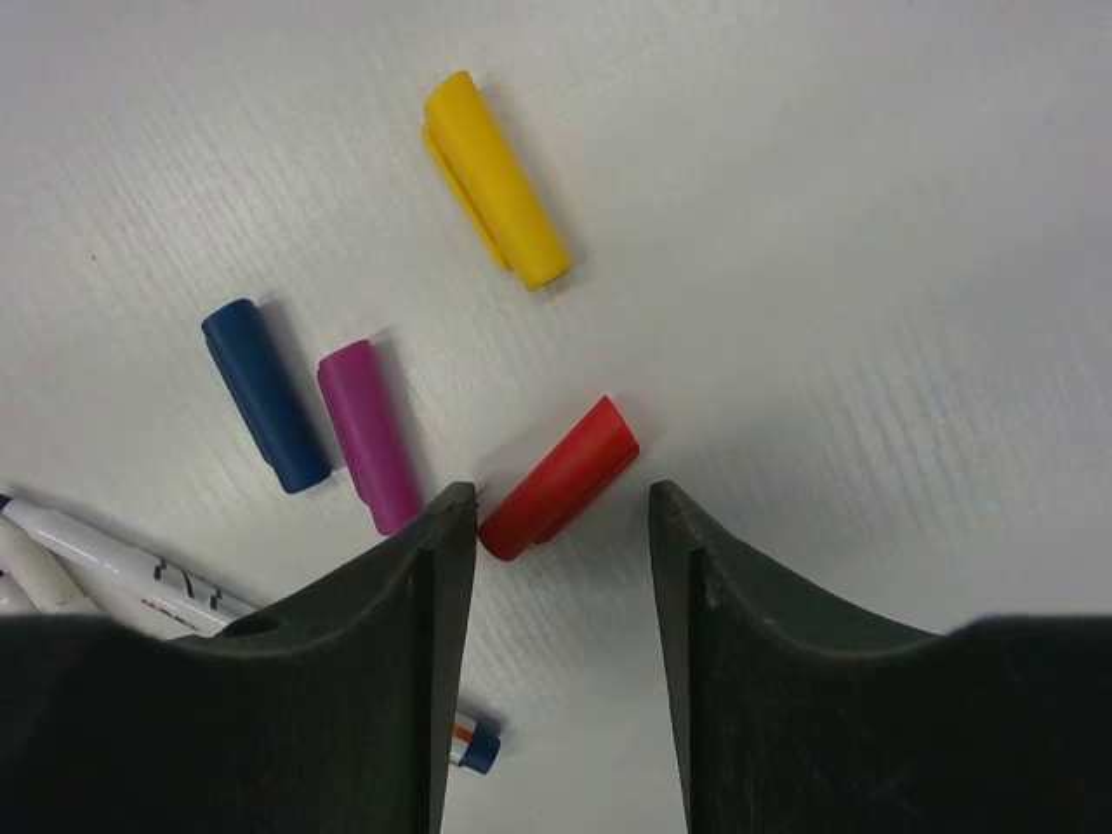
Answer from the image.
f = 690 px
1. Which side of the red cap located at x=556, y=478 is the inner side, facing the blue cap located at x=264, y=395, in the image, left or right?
left
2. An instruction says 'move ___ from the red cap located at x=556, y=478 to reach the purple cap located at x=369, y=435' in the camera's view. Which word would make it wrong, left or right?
right
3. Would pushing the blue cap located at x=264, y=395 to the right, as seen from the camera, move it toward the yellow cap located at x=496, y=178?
yes
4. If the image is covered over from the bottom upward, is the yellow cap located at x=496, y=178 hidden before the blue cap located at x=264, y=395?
no
